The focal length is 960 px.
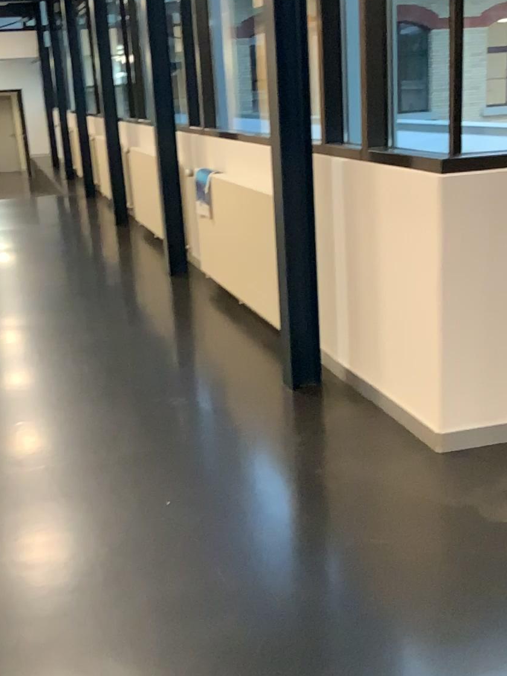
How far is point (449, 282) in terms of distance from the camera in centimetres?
352

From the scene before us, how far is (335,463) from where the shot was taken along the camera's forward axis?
3.65 metres

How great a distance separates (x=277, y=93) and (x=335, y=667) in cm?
274

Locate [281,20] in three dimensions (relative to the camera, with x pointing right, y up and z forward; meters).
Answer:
(0.12, 1.38, 4.22)

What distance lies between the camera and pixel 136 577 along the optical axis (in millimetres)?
2889

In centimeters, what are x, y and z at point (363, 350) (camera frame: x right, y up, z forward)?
(50, -6, 431)

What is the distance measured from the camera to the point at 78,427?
419 cm

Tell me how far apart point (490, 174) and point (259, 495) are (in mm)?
1429

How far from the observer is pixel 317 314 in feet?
15.1

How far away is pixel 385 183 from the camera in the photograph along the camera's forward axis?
3.80 meters

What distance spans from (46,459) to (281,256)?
144 cm

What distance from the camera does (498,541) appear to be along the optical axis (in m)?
2.96

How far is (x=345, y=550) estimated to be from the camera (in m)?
2.98

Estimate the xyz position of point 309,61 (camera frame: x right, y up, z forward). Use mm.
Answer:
(243, 1207, 4215)

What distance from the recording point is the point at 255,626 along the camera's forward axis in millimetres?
2574
